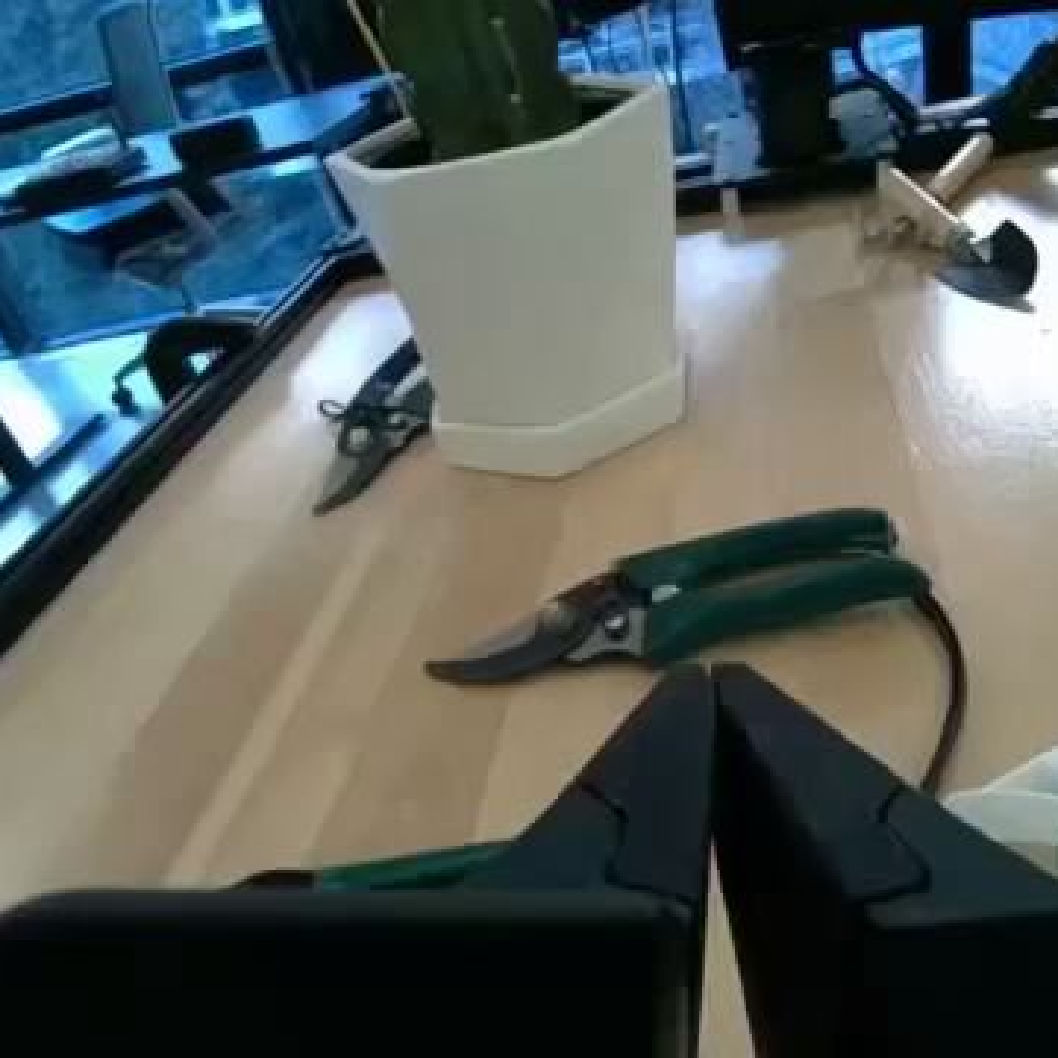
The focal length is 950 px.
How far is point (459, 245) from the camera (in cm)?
35.5
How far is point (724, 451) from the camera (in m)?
0.400
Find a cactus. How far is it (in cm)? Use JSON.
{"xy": [471, 48], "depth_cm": 35.5}
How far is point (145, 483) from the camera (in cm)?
50.3
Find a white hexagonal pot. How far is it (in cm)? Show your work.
Position in the image: (524, 236)
Endpoints: (502, 151), (580, 464)
Apparent size = sqrt((580 - 502)^2 + (464 - 151)^2) = 323 px
Physical size ≈ 13.0 cm
Distance from the camera = focal length * physical size / apparent size = 950 * 13.0 / 323 = 38.2 cm
